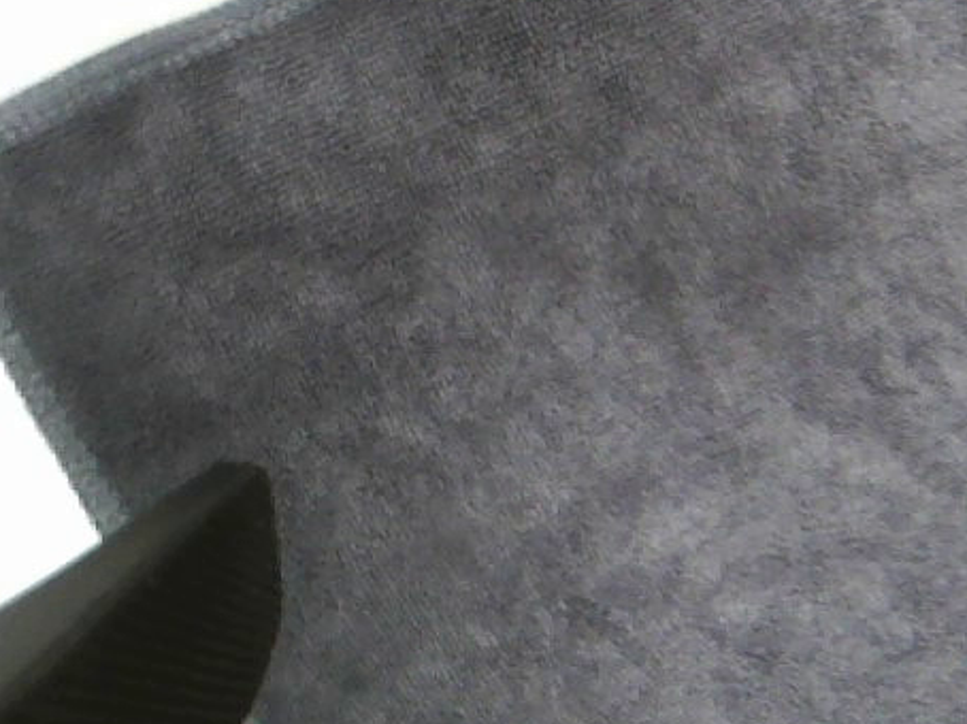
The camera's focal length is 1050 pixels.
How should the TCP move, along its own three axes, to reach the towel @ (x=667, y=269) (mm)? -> 6 mm right, 1 mm up, 84 mm forward.
